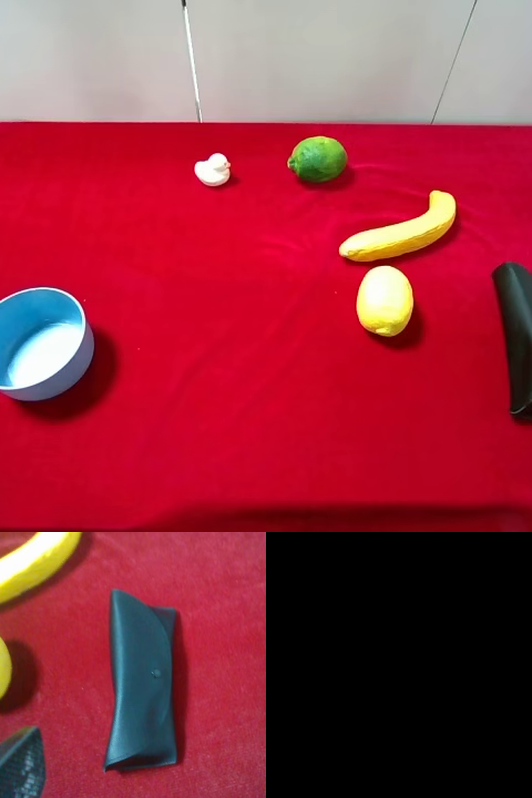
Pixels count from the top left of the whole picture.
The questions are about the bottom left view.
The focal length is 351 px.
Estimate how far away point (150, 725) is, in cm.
32.6
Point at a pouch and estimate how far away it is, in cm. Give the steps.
Position in the image: (144, 684)
Endpoints: (140, 768), (147, 605)
Size in pixels = sqrt((147 - 140)^2 + (768 - 605)^2) = 163 px
Real size: about 16.2 cm
Depth = focal length * real size / size in pixels = 351 * 16.2 / 163 = 34.9 cm
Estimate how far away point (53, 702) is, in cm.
36.9
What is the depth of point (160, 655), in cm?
34.9
